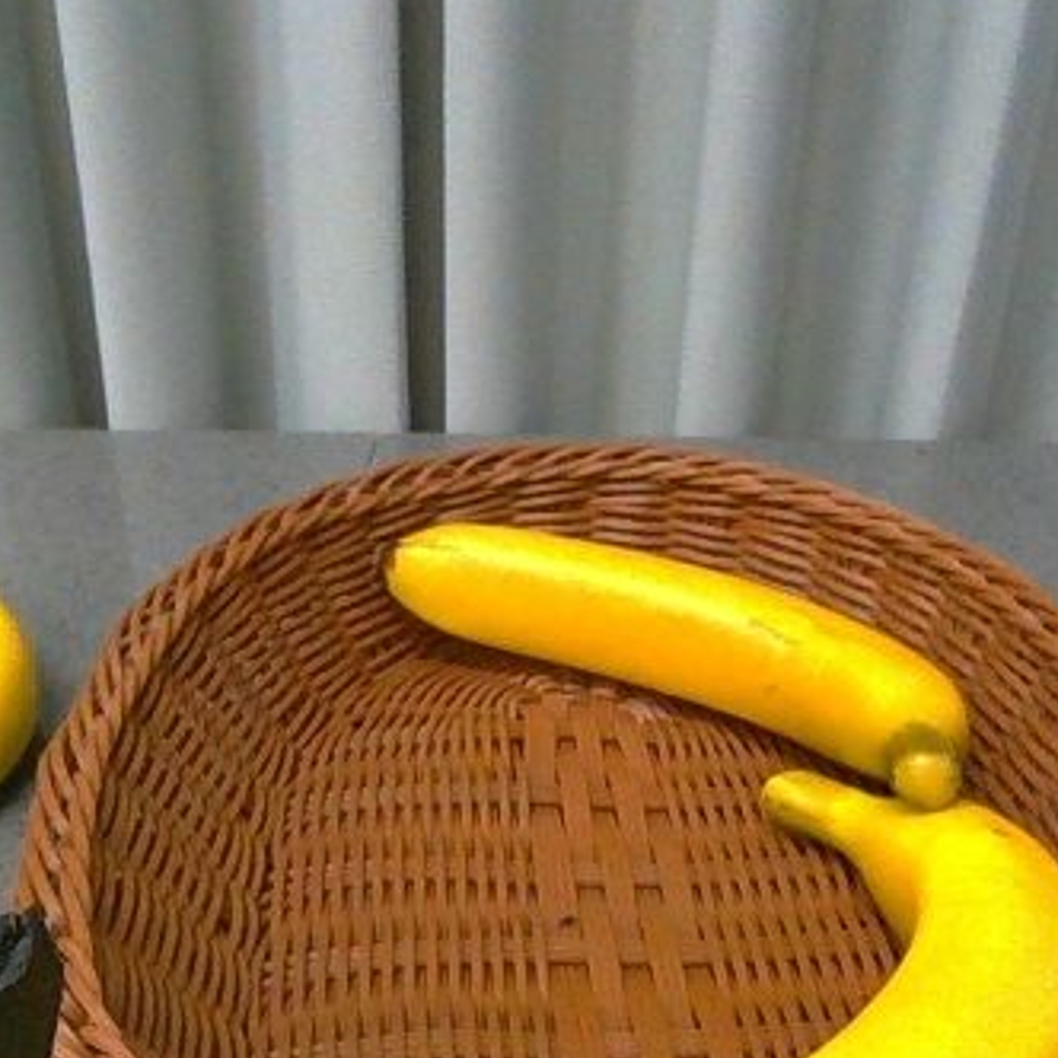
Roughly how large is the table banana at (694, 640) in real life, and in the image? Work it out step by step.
Actual size ≈ 17.5 cm
Opposite edges: (409, 535), (965, 740)
Size in the image = √((965 − 409)² + (740 − 535)²) = 593 px
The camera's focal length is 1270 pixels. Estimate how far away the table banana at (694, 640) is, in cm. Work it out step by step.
Depth = focal length × actual size / size in the image = 1270 × 17.5 / 593 = 37.5 cm
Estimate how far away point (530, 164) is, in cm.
58.8
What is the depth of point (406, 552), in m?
0.40
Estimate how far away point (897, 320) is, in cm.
63.5
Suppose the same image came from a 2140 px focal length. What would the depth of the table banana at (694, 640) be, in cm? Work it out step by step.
Depth = focal length × actual size / size in the image = 2140 × 17.5 / 593 = 63.2 cm
